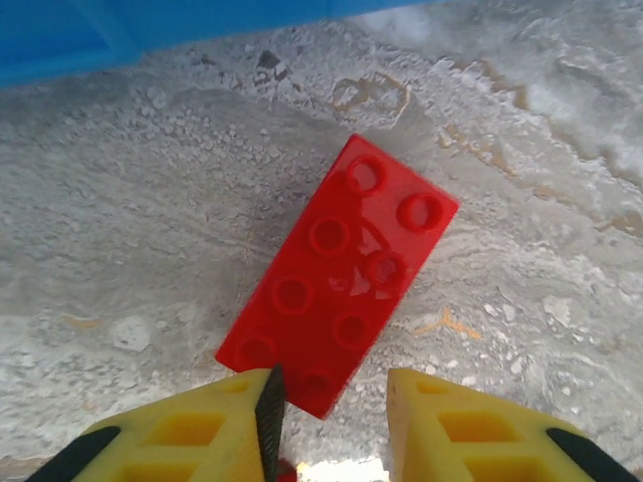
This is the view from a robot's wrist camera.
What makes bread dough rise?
Yeast
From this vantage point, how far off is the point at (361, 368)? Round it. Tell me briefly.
Depth: 5 in.
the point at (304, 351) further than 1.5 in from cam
Yes.
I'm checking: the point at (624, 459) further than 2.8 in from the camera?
Yes.
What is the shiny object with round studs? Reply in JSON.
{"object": "toy building brick"}
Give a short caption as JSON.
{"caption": "A red toy brick on a mottled grey surface in front of a yellow gripper"}
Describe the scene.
A red toy brick with two rows of studs lies at an angle on a mottled grey, stone-like surface. Two yellow gripper fingers with black parts reach in from the bottom edge. Part of a blue plastic object is visible along the top.
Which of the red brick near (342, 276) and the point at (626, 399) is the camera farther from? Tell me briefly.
The point at (626, 399).
